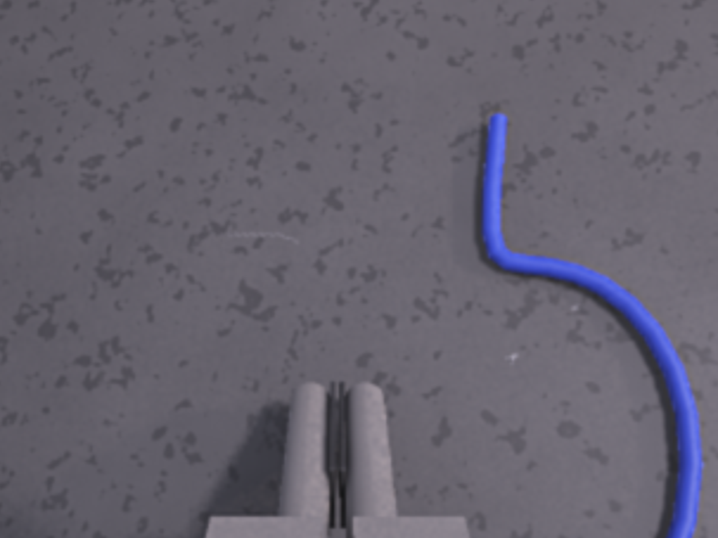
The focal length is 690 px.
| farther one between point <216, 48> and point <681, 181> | point <216, 48> |
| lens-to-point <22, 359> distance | 0.191 m |
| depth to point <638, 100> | 0.201 m |
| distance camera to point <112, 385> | 0.184 m |
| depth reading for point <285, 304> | 0.188 m |
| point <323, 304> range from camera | 0.187 m |
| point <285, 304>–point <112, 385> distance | 0.052 m |
